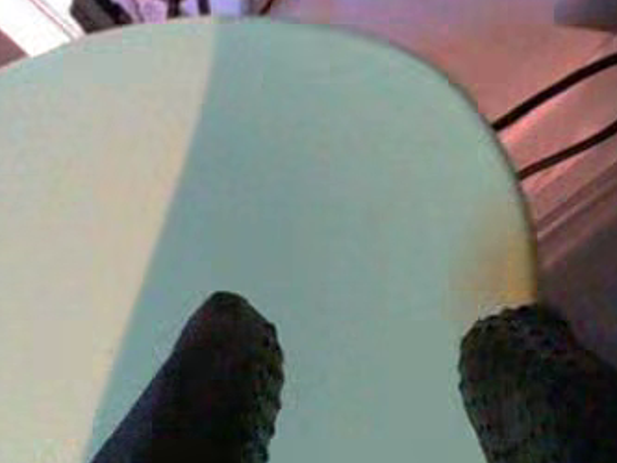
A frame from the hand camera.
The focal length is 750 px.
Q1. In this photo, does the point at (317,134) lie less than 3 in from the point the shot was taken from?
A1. no

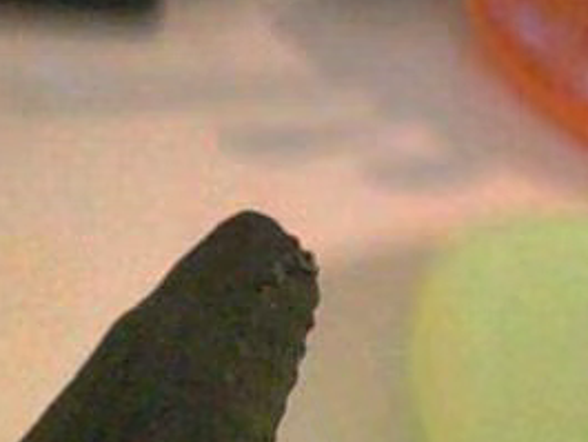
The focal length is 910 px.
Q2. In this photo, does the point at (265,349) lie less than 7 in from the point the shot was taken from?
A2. yes

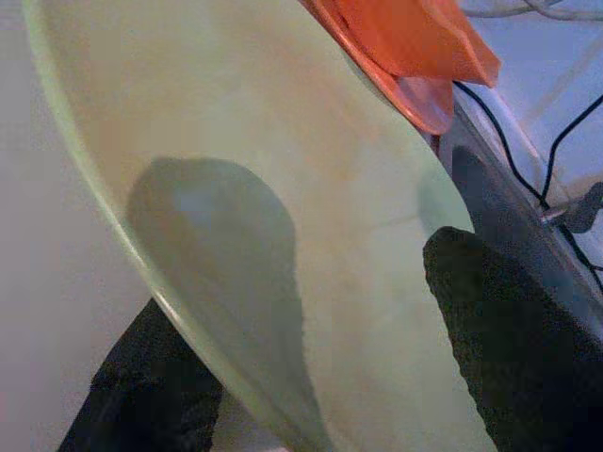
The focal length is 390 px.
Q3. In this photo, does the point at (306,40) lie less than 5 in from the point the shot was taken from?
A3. no

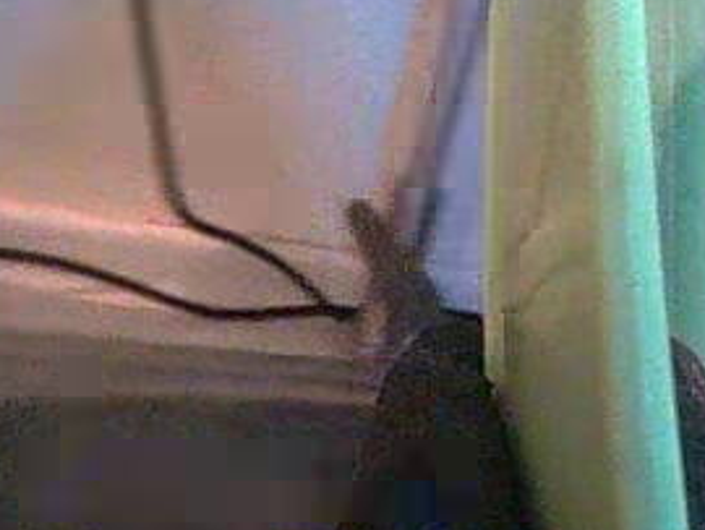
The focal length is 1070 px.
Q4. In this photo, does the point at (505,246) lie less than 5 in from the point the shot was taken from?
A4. yes

